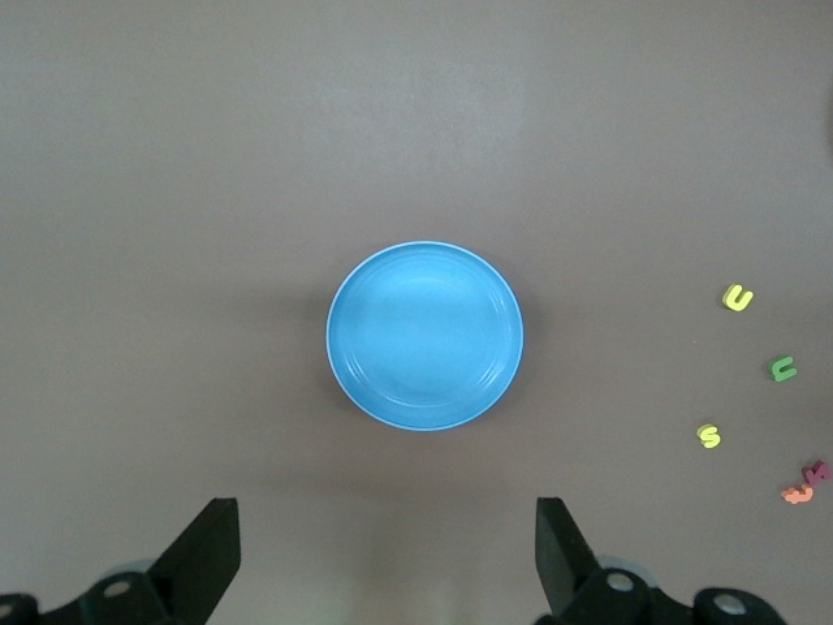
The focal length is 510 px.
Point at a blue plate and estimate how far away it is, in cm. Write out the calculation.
Position in the image: (423, 324)
Endpoints: (327, 335), (522, 335)
Size in pixels = 522 − 327 = 195 px
Real size ≈ 19.5 cm
Distance = focal length × real size ÷ size in pixels = 510 × 19.5 ÷ 195 = 51.0 cm
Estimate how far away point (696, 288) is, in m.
0.520
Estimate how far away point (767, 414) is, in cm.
55.4
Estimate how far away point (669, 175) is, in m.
0.493
